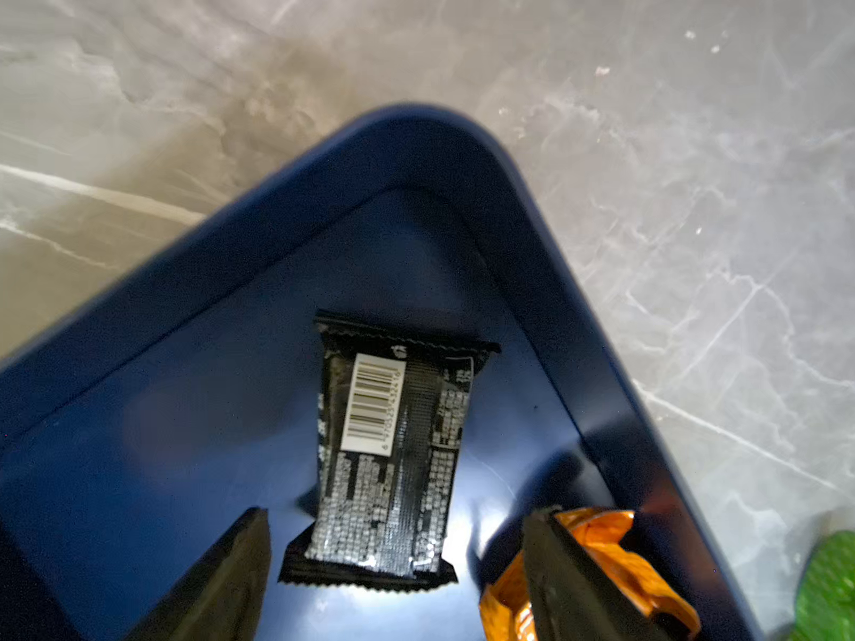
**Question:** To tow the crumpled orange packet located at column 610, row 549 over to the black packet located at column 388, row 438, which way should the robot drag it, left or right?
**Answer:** Left

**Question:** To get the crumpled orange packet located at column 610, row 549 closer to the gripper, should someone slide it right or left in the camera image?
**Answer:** Left

